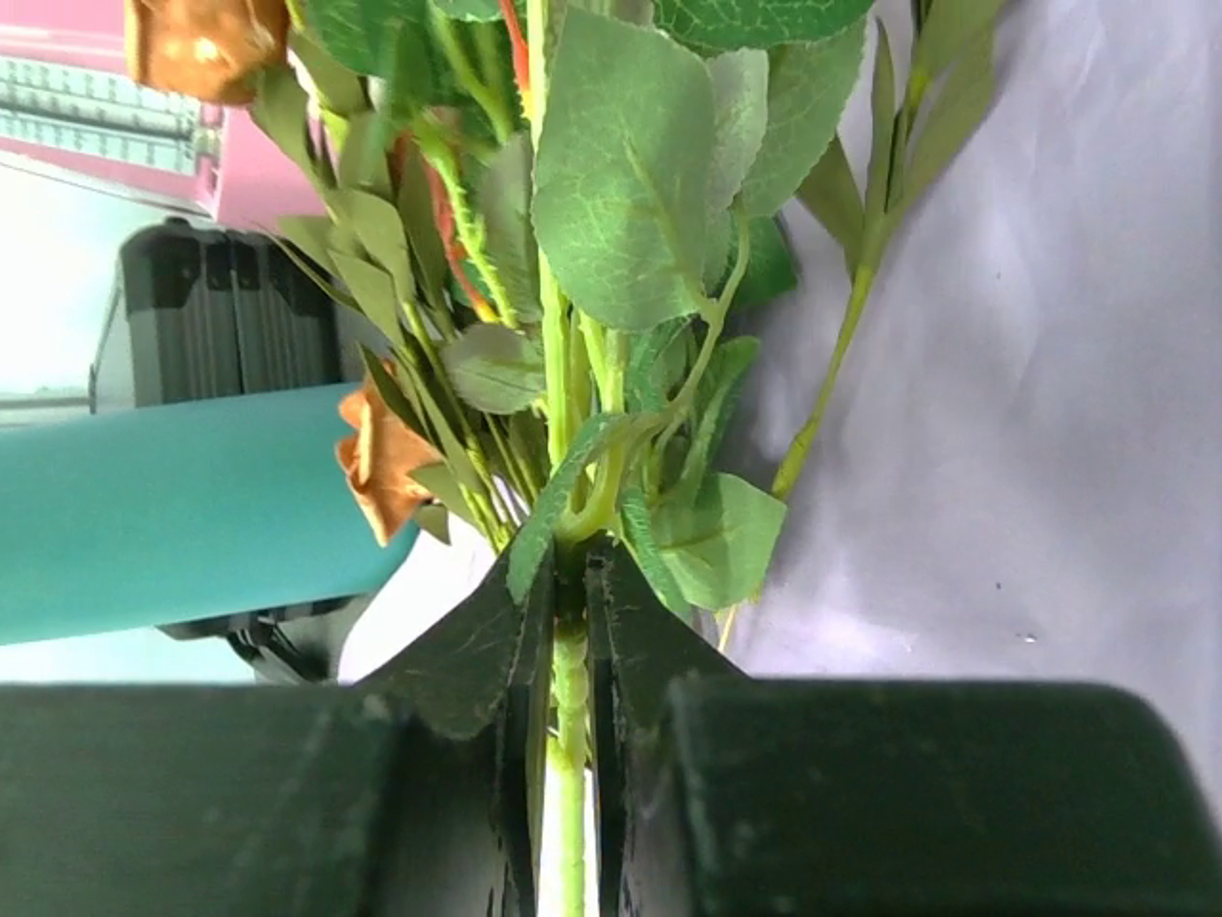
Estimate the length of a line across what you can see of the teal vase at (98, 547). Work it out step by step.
Real size: about 8.1 cm
Opposite edges: (80, 420), (111, 629)
Apparent size = sqrt((111 - 80)^2 + (629 - 420)^2) = 211 px
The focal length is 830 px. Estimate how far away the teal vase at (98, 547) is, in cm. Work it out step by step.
Depth = focal length * real size / apparent size = 830 * 8.1 / 211 = 31.9 cm
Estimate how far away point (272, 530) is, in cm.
33.0
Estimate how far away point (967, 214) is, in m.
0.15
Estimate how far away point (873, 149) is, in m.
0.17
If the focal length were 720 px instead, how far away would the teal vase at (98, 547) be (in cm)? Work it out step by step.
Depth = focal length * real size / apparent size = 720 * 8.1 / 211 = 27.6 cm
